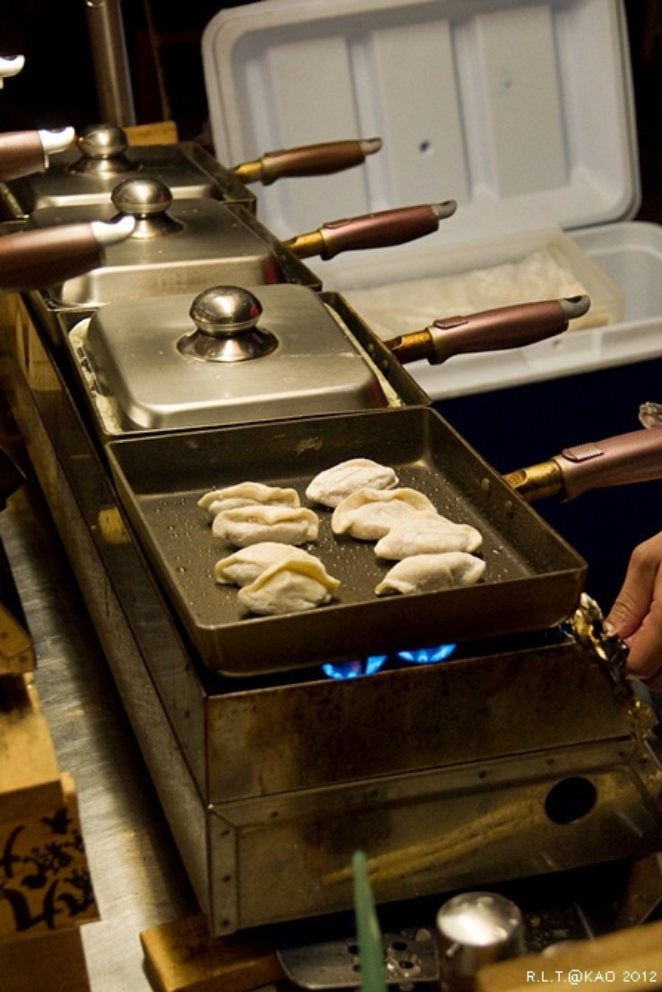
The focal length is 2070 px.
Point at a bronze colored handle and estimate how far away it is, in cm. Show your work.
Location: (489, 330)
Opposite edges: (391, 351), (590, 305)
Apparent span = sqrt((590 - 391)^2 + (351 - 305)^2) = 204 px
Actual span: about 15.9 cm
Distance from the camera = focal length * actual span / apparent span = 2070 * 15.9 / 204 = 161.3 cm
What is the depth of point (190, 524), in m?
1.397
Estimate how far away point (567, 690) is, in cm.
125.4
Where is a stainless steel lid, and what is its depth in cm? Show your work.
Location: (221, 359)
Opposite edges: (76, 362), (366, 359)
Apparent span = sqrt((366 - 76)^2 + (362 - 359)^2) = 290 px
Actual span: about 21.3 cm
Distance from the camera = focal length * actual span / apparent span = 2070 * 21.3 / 290 = 152.0 cm
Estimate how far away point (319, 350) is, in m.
1.547
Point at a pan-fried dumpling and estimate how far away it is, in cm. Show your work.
Location: (431, 573)
Opposite edges: (376, 587), (485, 564)
Apparent span = sqrt((485 - 376)^2 + (587 - 564)^2) = 111 px
Actual span: about 6.8 cm
Distance from the camera = focal length * actual span / apparent span = 2070 * 6.8 / 111 = 126.8 cm
